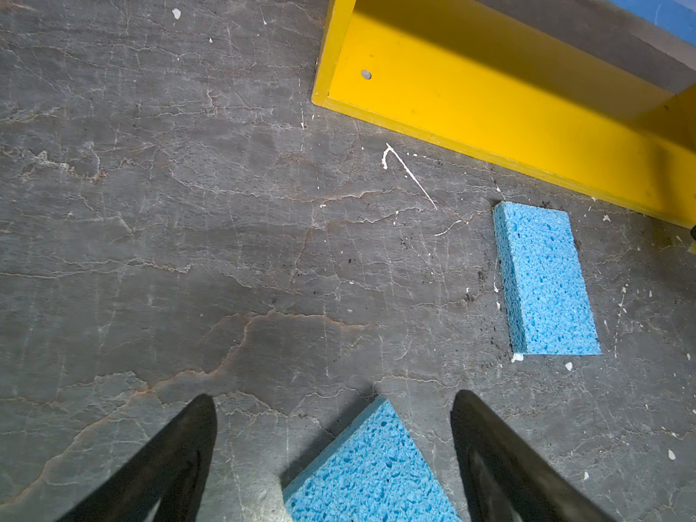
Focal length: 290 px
Q1. As the wrist camera sees it, which direction, right or left, brings the gripper toward contact with the blue sponge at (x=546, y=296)?
A1. Right

Q2. If something struck the blue sponge on its left as seen in the photo, would the blue sponge move toward the edge or the middle of the frame?
A2. The edge

